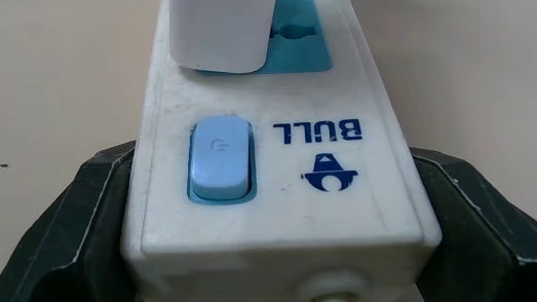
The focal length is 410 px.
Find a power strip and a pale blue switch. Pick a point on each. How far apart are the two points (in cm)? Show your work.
Power strip: pixel (338, 220), depth ≈ 6.8 cm
Pale blue switch: pixel (220, 165), depth ≈ 7.3 cm
Difference across the image ≈ 2.2 cm
Depth difference = 7.3 − 6.8 = 0.5 cm
Total distance = √(difference across the image² + depth difference²) = √(2.2² + 0.5²) = 2.3 cm
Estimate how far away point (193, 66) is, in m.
0.09
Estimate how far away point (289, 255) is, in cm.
6.6
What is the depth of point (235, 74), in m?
0.09
